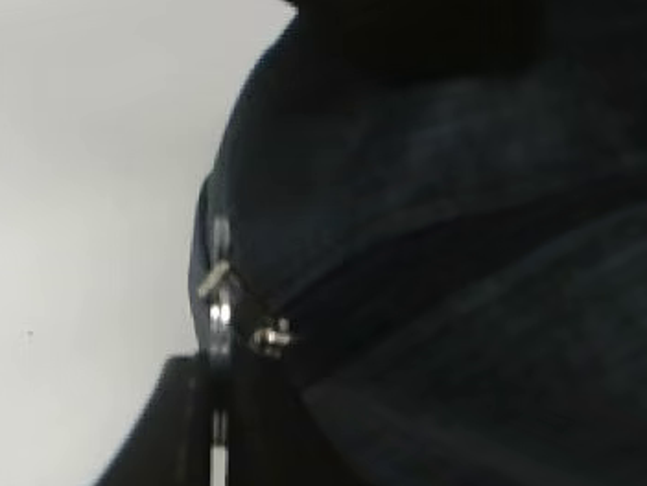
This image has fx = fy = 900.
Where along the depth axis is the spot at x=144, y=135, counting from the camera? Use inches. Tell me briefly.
It's 11.7 inches away.
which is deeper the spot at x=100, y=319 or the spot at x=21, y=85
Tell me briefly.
My answer is the spot at x=21, y=85.
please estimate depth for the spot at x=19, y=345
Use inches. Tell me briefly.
About 9.8 inches from the camera.
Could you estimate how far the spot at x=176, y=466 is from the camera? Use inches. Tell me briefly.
Depth: 3.4 inches.
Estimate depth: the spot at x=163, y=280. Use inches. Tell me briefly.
Around 10.5 inches.
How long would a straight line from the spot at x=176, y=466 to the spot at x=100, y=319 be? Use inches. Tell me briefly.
About 6.9 inches apart.
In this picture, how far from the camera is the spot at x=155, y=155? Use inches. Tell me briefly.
Looks like 11.5 inches.
